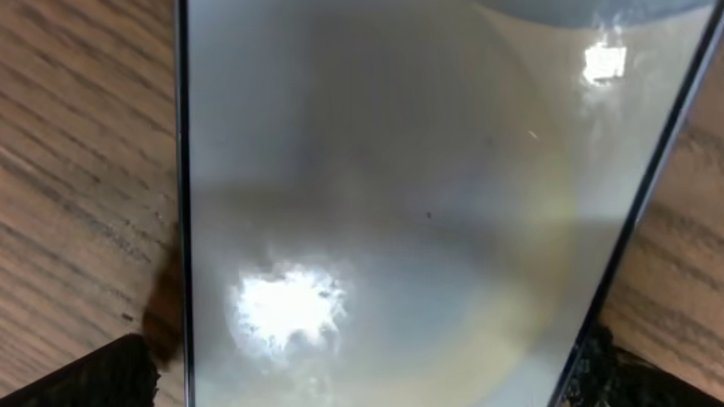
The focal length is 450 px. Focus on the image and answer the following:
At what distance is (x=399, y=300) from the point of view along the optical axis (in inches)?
3.61

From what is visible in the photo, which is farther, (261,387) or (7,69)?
(261,387)

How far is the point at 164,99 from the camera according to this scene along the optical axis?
0.253 feet

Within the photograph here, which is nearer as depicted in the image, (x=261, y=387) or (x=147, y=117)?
(x=147, y=117)

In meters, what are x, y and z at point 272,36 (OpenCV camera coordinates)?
(-0.014, -0.026, 0.071)

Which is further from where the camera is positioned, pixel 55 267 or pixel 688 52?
pixel 55 267

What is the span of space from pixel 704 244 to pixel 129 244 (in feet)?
0.364

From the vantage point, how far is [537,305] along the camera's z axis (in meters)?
0.091

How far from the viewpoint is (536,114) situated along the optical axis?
2.91 inches

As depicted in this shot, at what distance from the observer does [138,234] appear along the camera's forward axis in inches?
3.46

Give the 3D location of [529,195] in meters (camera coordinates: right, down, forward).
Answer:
(0.030, -0.001, 0.080)

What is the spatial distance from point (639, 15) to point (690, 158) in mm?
27

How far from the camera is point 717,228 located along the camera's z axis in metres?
0.081

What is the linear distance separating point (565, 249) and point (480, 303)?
0.065 feet

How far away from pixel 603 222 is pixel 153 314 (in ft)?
0.303

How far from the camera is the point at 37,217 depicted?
8.8 centimetres

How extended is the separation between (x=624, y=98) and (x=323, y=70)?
0.163 feet

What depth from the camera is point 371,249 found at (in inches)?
3.41

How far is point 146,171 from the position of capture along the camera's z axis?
8.2 centimetres

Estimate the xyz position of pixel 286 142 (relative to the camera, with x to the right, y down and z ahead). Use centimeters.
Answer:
(-1.3, -1.1, 7.8)
